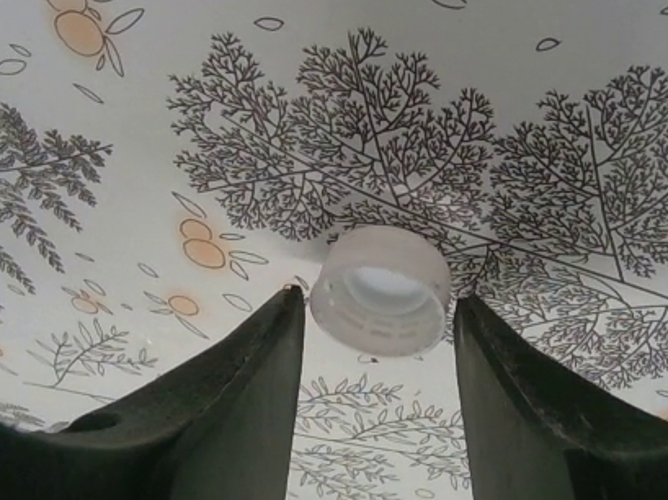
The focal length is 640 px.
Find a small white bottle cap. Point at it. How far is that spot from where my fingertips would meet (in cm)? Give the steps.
Where the fingertips would meet: pixel (377, 305), depth: about 14.9 cm
Small white bottle cap: pixel (379, 298), depth: about 15.5 cm
Ahead = object depth - fingertip depth = 15.5 - 14.9 = 0.6 cm
Right of the fingertips: about 0.0 cm
Down from the fingertips: about -0.1 cm
Distance = sqrt(ahead^2 + right^2 + down^2) = sqrt(0.6^2 + 0.0^2 + (-0.1)^2) = 0.6 cm
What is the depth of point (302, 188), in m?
0.143
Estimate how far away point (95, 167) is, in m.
0.152
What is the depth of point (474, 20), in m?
0.111
